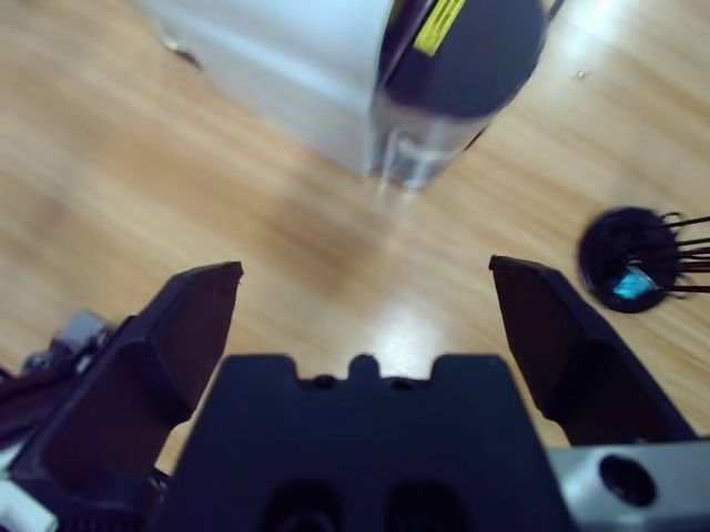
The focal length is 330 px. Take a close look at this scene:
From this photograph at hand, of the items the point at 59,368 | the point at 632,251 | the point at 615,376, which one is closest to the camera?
the point at 615,376

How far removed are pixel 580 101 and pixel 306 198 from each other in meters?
0.31

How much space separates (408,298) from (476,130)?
0.18 meters

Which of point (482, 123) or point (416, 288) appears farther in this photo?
point (416, 288)

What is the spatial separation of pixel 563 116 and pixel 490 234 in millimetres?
146

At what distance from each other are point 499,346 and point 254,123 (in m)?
0.35

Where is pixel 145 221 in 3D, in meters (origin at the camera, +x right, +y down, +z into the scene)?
(-0.230, -0.063, 0.346)

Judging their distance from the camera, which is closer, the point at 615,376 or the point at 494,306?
the point at 615,376

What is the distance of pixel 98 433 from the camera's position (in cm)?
6.2

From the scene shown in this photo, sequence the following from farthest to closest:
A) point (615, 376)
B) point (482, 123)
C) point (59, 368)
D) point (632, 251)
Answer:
point (632, 251) → point (59, 368) → point (482, 123) → point (615, 376)

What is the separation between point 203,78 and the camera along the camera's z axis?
0.35 m

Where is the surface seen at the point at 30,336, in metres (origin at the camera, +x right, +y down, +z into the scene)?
(-0.361, 0.060, 0.347)

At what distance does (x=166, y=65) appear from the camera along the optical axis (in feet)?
1.13

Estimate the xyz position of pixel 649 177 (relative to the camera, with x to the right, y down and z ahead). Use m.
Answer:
(0.305, -0.110, 0.345)

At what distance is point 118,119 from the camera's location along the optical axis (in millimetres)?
345

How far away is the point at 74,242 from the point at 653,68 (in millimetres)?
651

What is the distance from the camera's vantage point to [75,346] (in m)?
0.33

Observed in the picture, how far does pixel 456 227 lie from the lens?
0.35 meters

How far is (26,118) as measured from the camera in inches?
13.58

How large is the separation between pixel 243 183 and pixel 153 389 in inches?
12.09

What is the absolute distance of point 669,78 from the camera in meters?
0.34

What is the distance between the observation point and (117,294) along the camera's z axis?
346mm
